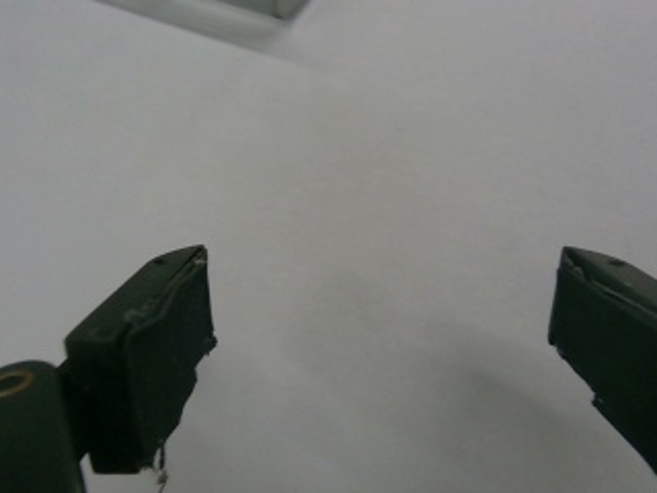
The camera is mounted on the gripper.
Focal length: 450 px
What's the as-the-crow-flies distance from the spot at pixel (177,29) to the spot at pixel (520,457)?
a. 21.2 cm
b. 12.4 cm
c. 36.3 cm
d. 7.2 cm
a
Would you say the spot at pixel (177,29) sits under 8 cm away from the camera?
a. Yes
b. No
b
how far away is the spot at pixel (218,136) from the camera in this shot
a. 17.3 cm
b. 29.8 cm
a
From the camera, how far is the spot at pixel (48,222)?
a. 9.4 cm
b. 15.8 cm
b
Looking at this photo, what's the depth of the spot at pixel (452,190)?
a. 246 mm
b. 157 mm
b
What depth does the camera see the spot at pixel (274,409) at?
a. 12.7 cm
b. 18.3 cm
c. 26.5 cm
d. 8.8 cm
a
